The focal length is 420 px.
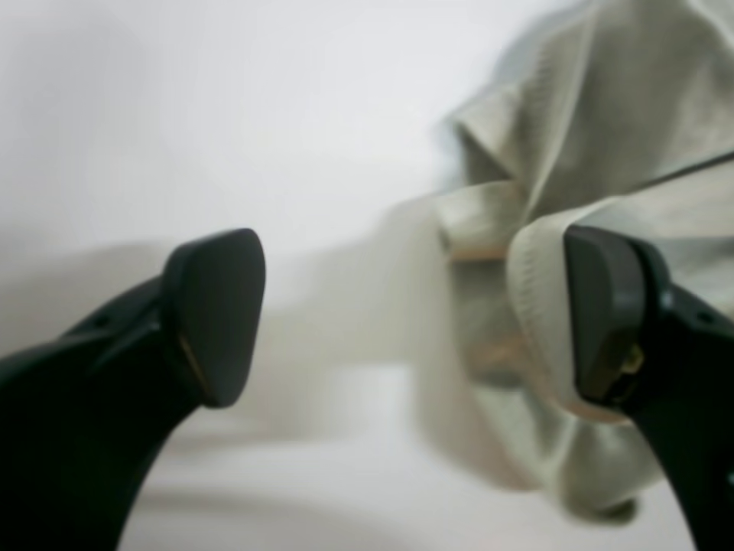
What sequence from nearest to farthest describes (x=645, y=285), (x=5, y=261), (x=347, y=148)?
(x=645, y=285) → (x=347, y=148) → (x=5, y=261)

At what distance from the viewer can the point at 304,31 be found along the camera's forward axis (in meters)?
0.16

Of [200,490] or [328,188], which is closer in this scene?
[328,188]

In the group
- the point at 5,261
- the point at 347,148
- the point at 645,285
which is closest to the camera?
the point at 645,285

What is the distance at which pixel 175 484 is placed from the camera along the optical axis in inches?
9.66

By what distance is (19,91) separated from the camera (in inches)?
8.13

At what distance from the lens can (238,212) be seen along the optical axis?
189 millimetres

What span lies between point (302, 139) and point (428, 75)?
0.183ft

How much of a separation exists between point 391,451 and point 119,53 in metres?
0.21

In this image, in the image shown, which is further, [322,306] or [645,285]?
[322,306]

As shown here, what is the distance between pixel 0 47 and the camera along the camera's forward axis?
20.3cm

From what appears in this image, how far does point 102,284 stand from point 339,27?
168 mm

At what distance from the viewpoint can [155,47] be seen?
0.592 feet

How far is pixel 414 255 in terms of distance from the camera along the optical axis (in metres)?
0.17

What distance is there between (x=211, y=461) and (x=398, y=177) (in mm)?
183

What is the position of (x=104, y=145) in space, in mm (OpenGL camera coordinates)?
(-117, 59, -201)

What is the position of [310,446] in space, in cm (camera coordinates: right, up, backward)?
(-2.8, -8.5, -21.1)

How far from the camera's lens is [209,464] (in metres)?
0.23

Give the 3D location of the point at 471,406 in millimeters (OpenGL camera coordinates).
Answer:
(46, -57, -176)

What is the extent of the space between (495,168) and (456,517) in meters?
0.16

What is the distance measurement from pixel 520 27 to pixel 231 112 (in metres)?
0.12

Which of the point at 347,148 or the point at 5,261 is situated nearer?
the point at 347,148

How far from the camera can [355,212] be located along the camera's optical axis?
17.2cm
